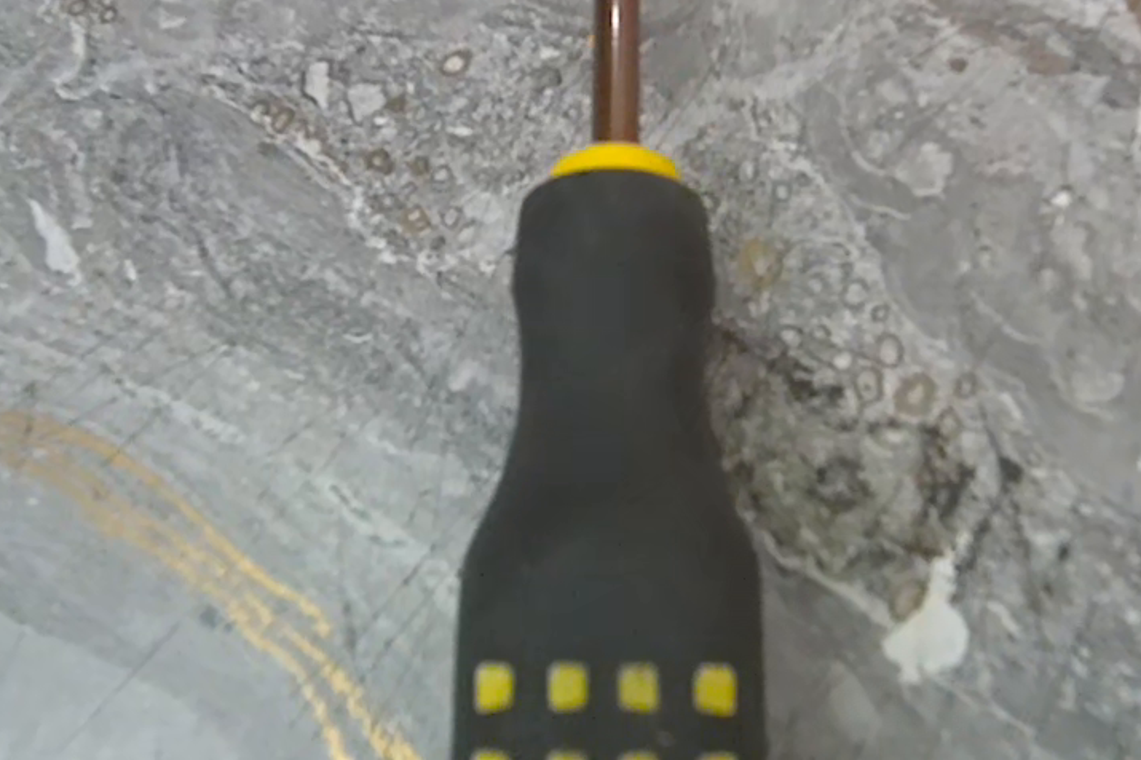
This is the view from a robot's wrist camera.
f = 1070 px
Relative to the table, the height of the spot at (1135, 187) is 0.000 meters.
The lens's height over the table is 0.112 meters.
